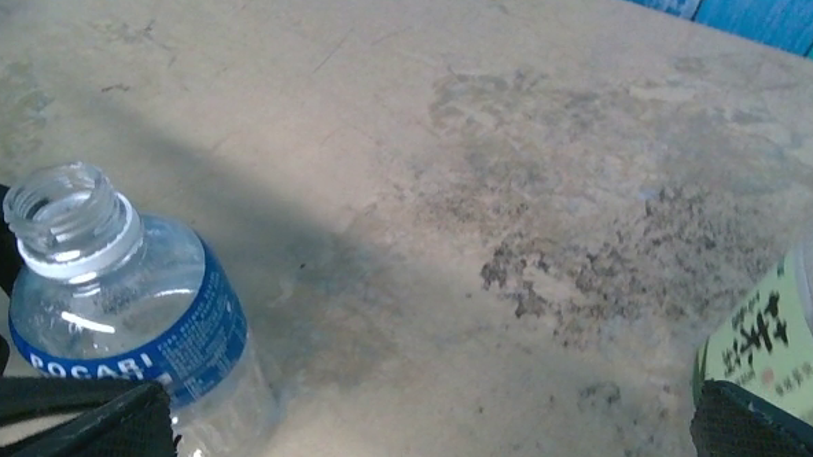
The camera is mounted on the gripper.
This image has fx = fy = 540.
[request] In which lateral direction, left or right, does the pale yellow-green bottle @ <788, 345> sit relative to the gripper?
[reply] The pale yellow-green bottle @ <788, 345>? right.
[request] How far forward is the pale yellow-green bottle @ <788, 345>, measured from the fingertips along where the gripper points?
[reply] Roughly 6.8 centimetres ahead of the tips.
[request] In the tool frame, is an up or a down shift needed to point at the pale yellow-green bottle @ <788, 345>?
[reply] The gripper should go down.
